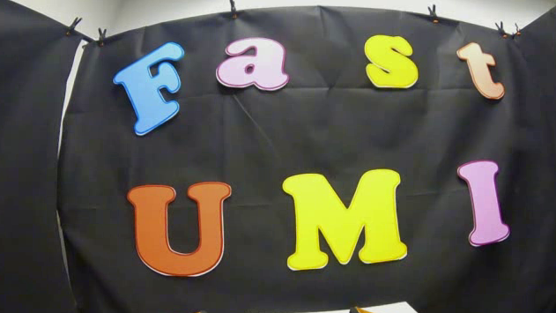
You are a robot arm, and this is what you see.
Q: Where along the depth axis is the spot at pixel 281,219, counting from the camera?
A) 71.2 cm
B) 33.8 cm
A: A)
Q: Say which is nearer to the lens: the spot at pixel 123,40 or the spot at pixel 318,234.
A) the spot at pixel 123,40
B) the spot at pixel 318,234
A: B)
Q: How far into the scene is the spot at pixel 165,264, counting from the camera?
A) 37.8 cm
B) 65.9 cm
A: B)
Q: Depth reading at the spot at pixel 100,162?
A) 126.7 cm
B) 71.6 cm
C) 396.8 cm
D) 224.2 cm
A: B)
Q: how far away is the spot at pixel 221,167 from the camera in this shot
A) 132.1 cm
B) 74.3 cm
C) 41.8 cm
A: B)
